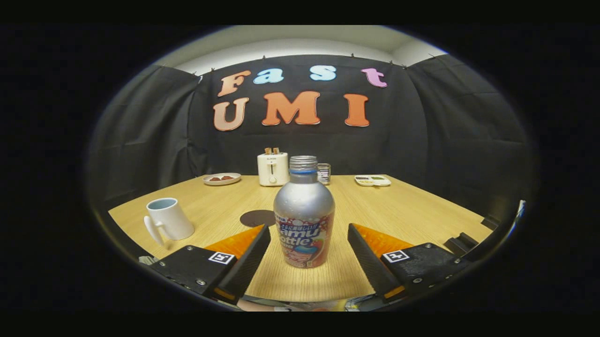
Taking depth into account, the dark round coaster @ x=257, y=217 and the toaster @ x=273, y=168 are 29 centimeters apart.
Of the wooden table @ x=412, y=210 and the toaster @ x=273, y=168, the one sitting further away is the toaster.
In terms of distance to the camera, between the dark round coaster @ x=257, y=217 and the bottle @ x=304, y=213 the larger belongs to the dark round coaster.
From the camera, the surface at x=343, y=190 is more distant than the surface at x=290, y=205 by 45 centimeters.
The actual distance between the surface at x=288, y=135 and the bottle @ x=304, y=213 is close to 77 centimeters.
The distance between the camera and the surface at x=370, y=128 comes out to 83 centimeters.
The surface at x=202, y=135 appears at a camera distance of 84 centimeters.
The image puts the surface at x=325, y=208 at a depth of 16 centimeters.
